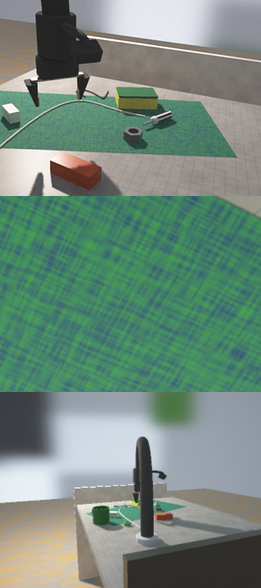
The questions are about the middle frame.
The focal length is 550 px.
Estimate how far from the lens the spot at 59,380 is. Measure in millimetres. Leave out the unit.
270
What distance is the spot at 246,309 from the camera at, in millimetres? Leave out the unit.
248
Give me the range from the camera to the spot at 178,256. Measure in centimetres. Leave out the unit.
23.6
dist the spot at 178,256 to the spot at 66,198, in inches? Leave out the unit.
2.1
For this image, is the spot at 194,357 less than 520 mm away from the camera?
Yep
